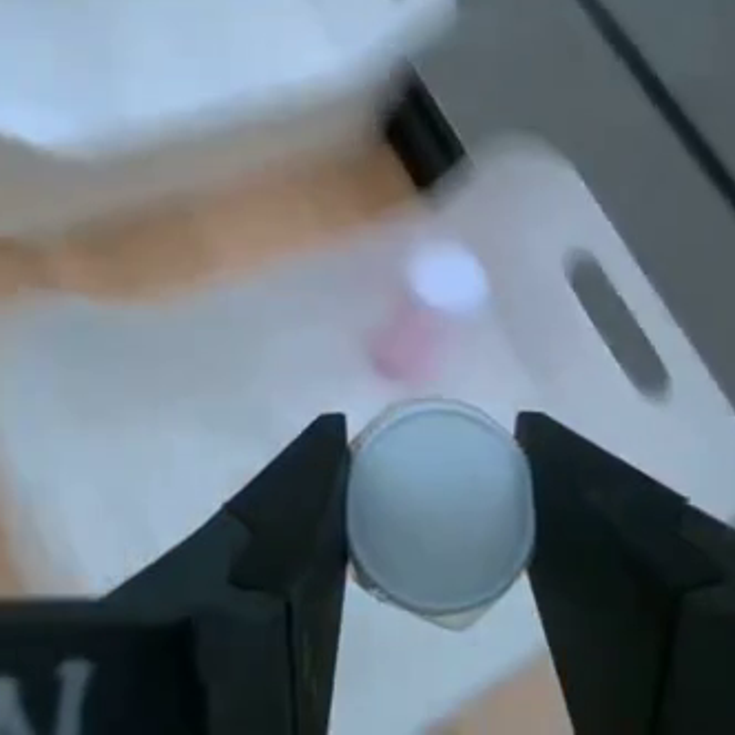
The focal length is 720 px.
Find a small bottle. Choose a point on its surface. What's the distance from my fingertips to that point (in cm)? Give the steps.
Where the fingertips would meet: pixel (437, 461), depth ≈ 10.9 cm
Small bottle: pixel (435, 501), depth ≈ 8.9 cm
Ahead = object depth - fingertip depth = 8.9 - 10.9 = -2.0 cm
Right of the fingertips ≈ -0.2 cm
Down from the fingertips ≈ 0.2 cm
Straight-line distance = √(ahead² + right² + down²) = √((-2.0)² + (-0.2)² + 0.2²) = 2.0 cm
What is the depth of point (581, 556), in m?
0.079
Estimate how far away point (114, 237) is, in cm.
27.9
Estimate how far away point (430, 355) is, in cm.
26.5
